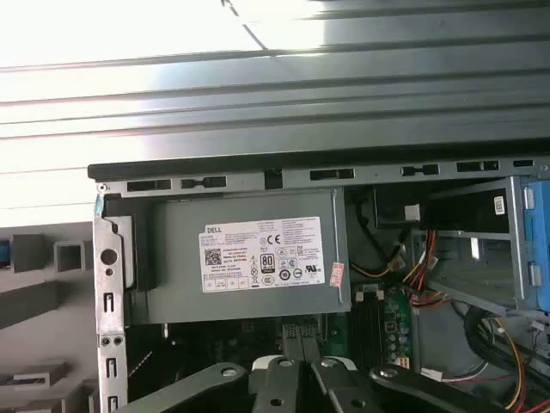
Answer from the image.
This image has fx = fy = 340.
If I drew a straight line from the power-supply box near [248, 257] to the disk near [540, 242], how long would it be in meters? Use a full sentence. Taking depth into account, the power-supply box near [248, 257] and the disk near [540, 242] are 0.181 metres apart.
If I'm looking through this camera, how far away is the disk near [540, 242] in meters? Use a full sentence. The distance from the camera to the disk near [540, 242] is 0.208 metres.
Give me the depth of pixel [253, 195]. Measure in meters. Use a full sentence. In this image, the depth of pixel [253, 195] is roughly 0.215 metres.
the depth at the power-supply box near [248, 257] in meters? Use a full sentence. Relative to the camera, the power-supply box near [248, 257] sits at a depth of 0.215 metres.
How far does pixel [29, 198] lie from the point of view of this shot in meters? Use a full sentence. The depth at pixel [29, 198] is 0.373 metres.
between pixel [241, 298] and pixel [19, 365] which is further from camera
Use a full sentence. Seen from the camera, of pixel [241, 298] and pixel [19, 365] the further one is pixel [19, 365].
